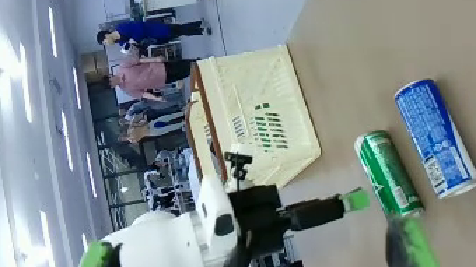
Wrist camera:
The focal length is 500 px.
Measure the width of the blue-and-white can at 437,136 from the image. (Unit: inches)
2.0
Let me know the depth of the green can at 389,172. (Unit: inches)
26.8
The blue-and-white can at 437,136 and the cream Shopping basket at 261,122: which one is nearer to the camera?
blue-and-white can
